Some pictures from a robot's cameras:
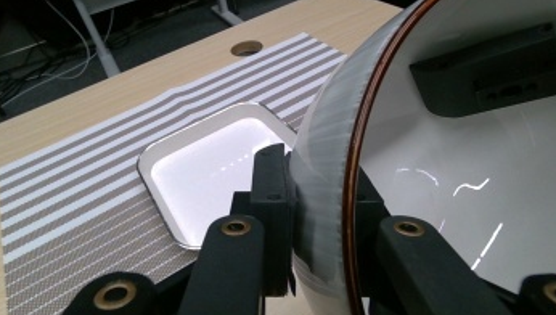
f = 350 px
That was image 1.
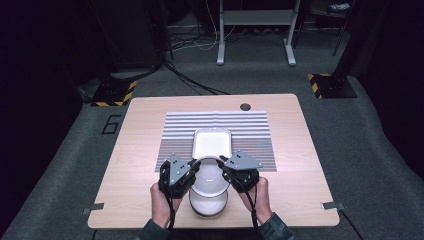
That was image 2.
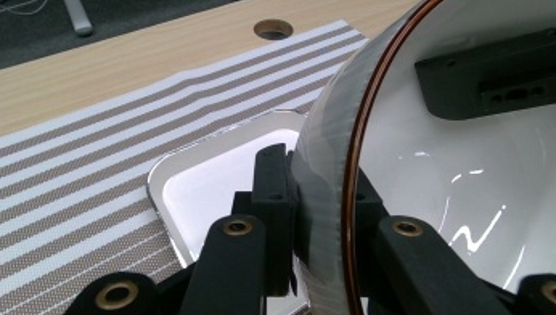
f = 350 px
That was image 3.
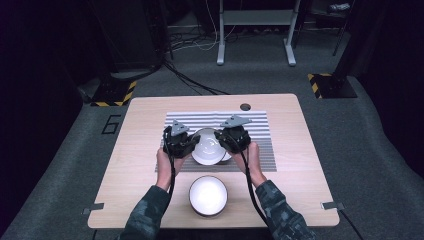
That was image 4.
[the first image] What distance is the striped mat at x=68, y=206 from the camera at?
About 34.3 cm.
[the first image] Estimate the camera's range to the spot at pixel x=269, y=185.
Looks like 8.6 cm.
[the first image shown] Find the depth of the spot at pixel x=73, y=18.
Maybe 185.4 cm.
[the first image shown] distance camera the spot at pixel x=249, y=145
37.5 cm or so.
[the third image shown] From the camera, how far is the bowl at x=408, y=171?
Around 13.7 cm.
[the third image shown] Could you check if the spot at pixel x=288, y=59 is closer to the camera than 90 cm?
yep
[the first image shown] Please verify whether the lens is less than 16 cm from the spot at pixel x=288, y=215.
yep
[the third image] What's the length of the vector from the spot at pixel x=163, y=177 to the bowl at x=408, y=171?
~20.0 cm
